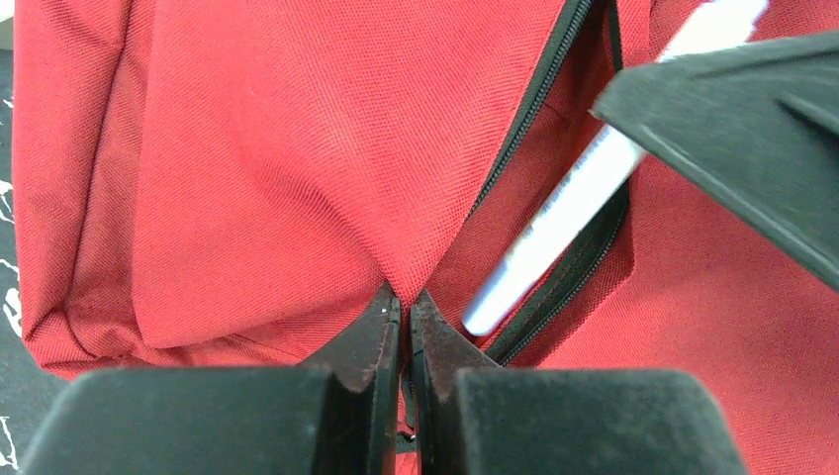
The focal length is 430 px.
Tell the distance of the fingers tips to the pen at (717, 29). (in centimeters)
11.4 centimeters.
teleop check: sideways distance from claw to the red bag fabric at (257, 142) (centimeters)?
5.2 centimeters to the left.
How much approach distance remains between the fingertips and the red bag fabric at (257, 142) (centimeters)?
4.2 centimeters.
